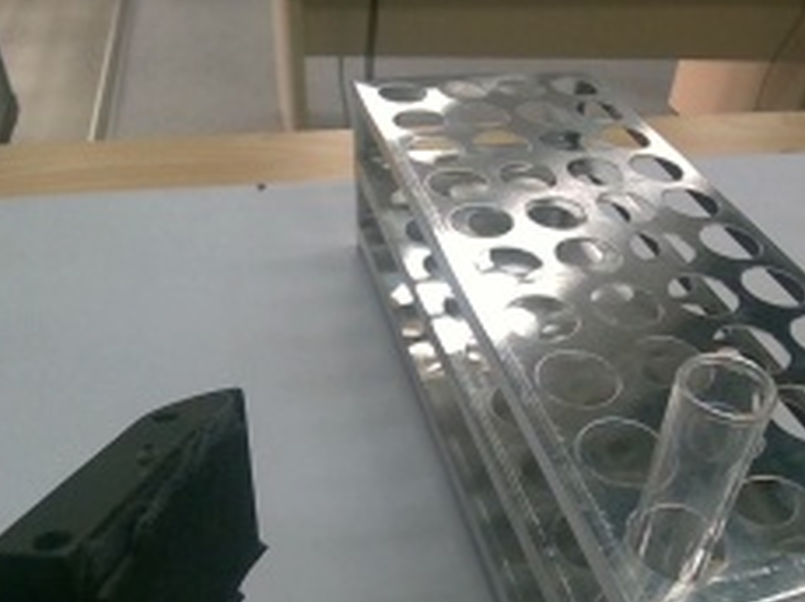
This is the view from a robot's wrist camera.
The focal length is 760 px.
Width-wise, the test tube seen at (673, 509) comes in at 0.6 in.
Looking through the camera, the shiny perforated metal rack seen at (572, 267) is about 8.1 in away.
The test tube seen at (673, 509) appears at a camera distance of 5.1 in.
